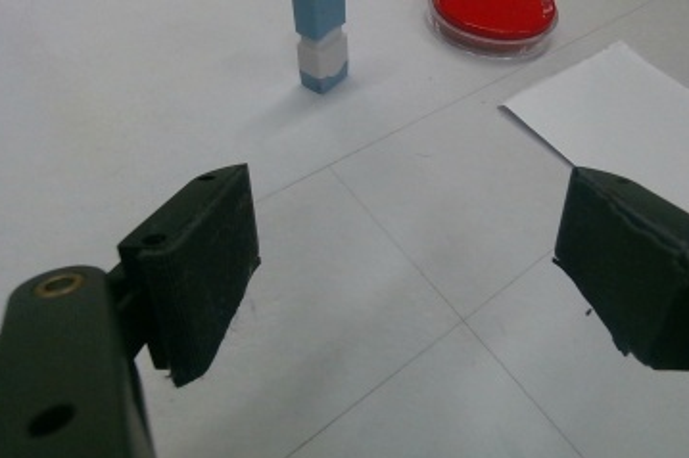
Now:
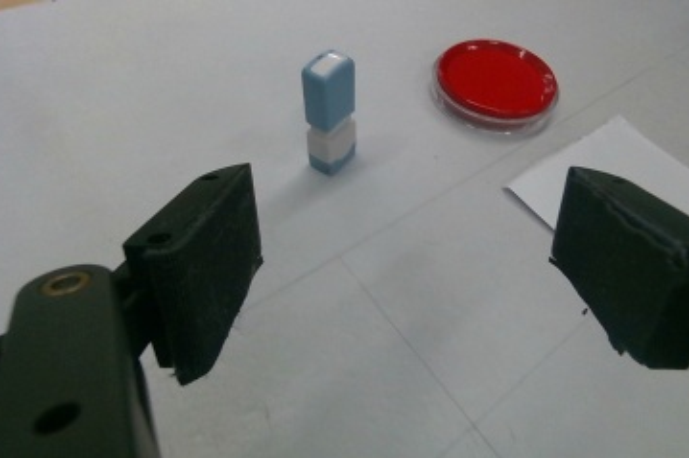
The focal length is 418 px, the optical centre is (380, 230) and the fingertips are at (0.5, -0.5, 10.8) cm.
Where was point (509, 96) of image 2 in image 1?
[506, 16]
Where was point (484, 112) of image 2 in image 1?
[481, 33]
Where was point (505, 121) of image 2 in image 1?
[502, 42]
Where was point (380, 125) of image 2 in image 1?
[374, 48]
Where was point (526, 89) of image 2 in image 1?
[524, 9]
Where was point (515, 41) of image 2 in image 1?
out of view
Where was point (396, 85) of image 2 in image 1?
[390, 12]
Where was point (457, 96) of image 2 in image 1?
[452, 18]
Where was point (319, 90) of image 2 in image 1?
[309, 1]
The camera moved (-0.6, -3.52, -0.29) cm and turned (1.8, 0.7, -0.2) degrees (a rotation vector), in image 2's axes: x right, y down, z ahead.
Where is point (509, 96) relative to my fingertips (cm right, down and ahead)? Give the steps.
In image 1: (506, 16)
Lens distortion: small
Corrected for the turn = (506, 16) rotated by (-1.8, -0.7, 0.2) degrees = (499, 33)
Parallax in y = 33 - 96 = -63 px
Pixels from centre = 33 - 230 = -197 px
Depth = (focal length * move down - pixels from centre * move ahead) / parallax = (418 * (-3.52) - (-197) * (-0.29)) / (-63) = (-1471.36 - 57.13) / (-63) = -1528.49 / (-63) = 24.3 cm
Right of the camera = (x - centre x) * depth / focal length = (509 - 380) * 24.3 / 418 = 7.5 cm
Down from the camera = (y - centre y) * depth / focal length = (96 - 230) * 24.3 / 418 = -7.8 cm
From the fingertips = (right, down, depth) - fingertips = (7.5, -7.8, 24.3) - (0.5, -0.5, 10.8) = (7.0, -7.3, 13.5) cm
If I closed now, would that point be between the fingertips? no
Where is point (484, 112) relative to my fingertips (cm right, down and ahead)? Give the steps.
In image 1: (481, 33)
Lens distortion: small
Corrected for the turn = (481, 33) rotated by (-1.8, -0.7, 0.2) degrees = (475, 50)
Parallax in y = 50 - 112 = -62 px
Pixels from centre = 50 - 230 = -180 px
Depth = (focal length * move down - pixels from centre * move ahead) / parallax = (418 * (-3.52) - (-180) * (-0.29)) / (-62) = (-1471.36 - 52.2) / (-62) = -1523.56 / (-62) = 24.6 cm
Right of the camera = (x - centre x) * depth / focal length = (484 - 380) * 24.6 / 418 = 6.1 cm
Down from the camera = (y - centre y) * depth / focal length = (112 - 230) * 24.6 / 418 = -6.9 cm
From the fingertips = (right, down, depth) - fingertips = (6.1, -6.9, 24.6) - (0.5, -0.5, 10.8) = (5.6, -6.4, 13.8) cm
If I closed now, would that point be between the fingertips? no
